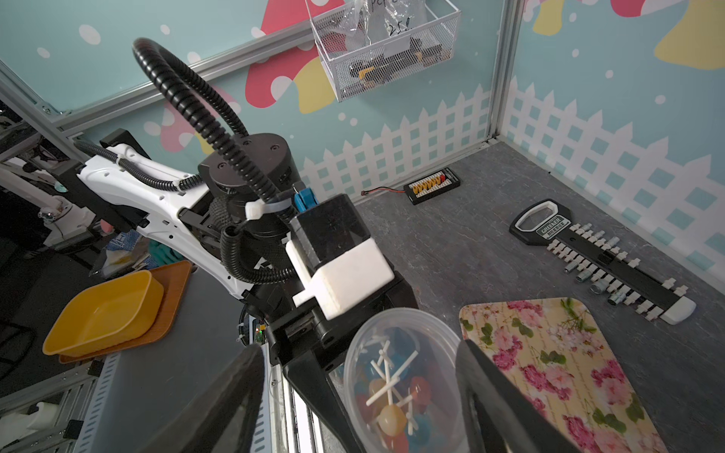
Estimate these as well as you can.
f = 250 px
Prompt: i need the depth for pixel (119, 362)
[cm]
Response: About 61.0 centimeters.

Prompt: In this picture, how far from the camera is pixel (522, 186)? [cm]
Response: About 66.7 centimeters.

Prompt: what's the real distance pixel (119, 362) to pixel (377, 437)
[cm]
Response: About 81.0 centimeters.

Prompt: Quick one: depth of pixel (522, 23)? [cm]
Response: About 64.3 centimeters.

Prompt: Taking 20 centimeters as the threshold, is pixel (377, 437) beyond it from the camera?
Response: No.

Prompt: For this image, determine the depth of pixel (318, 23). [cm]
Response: About 50.6 centimeters.

